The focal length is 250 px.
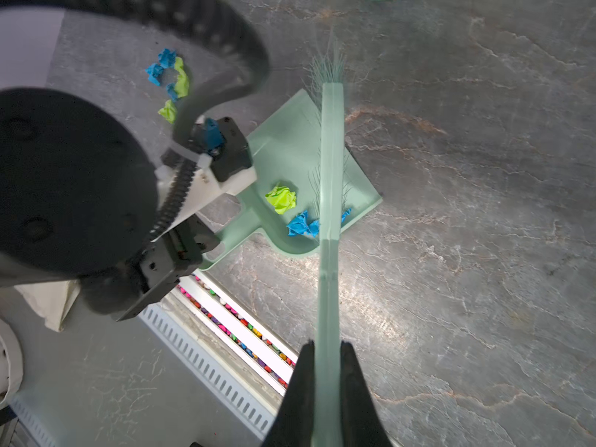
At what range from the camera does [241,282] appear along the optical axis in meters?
0.354

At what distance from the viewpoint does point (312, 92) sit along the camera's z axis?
0.292 meters

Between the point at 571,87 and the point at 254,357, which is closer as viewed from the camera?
the point at 571,87

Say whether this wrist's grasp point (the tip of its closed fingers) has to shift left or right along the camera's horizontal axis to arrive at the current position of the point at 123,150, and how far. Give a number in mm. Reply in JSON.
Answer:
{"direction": "left", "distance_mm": 76}

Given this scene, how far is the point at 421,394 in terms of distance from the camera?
0.899 ft

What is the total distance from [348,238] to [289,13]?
0.260 meters

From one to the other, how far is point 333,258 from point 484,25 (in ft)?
0.918

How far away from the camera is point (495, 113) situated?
223mm

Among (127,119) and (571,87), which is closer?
(571,87)

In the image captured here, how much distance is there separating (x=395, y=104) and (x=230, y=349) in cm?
36.8

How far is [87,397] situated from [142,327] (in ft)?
0.625

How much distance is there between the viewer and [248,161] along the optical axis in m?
0.194

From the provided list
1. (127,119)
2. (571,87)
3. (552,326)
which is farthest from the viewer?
(127,119)

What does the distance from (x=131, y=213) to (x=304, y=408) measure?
9.2 cm

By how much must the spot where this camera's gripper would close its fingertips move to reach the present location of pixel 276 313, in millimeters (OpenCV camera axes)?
(-35, 62, 241)

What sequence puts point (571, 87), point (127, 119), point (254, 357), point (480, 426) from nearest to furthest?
1. point (571, 87)
2. point (480, 426)
3. point (254, 357)
4. point (127, 119)

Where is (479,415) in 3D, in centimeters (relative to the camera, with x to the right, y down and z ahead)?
(19.4, 19.1, 25.2)

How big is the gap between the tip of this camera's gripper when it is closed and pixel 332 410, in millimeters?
25

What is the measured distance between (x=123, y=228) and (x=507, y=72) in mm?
321

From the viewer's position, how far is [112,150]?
102 millimetres

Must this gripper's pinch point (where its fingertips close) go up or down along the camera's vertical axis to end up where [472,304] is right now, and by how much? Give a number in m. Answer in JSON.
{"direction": "down", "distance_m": 0.032}

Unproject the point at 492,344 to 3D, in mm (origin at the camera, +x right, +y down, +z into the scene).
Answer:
(202, 117, 242)

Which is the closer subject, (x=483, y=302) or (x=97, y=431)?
(x=483, y=302)

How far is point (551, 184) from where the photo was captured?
21.1 centimetres

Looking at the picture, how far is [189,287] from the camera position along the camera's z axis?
1.288 ft

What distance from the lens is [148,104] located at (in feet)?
1.284

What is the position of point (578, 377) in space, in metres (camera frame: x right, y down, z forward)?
(0.269, 0.139, 0.216)
